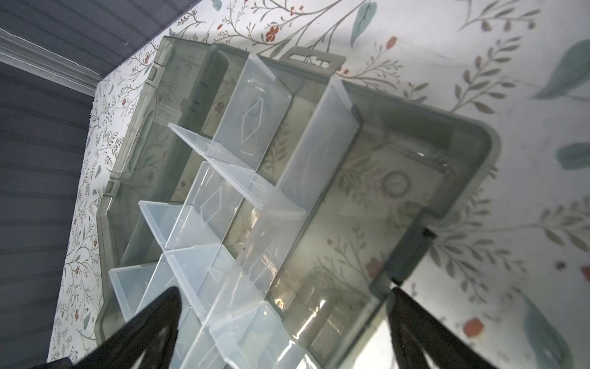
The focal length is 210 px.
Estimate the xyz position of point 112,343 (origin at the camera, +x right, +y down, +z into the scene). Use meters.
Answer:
(-0.050, 0.045, 0.061)

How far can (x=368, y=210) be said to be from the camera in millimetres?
136

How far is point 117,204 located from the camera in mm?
343

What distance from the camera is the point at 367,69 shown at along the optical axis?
0.150m

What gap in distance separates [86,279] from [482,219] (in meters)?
0.554

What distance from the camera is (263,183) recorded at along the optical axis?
16.9 cm

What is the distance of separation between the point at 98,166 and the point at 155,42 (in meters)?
0.261

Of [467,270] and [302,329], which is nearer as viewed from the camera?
[467,270]

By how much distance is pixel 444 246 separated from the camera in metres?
0.113

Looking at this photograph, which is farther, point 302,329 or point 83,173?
point 83,173

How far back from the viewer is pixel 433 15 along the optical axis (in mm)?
132

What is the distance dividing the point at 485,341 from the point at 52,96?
81.9cm

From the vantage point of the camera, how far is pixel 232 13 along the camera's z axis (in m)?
0.249

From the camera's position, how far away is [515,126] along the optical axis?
0.105m

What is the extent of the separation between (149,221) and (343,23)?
0.740 ft

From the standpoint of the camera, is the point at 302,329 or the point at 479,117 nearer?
the point at 479,117

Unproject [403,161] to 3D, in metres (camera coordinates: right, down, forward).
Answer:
(0.075, -0.011, 0.129)

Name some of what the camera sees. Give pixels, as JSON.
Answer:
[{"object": "containers", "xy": [223, 191]}]
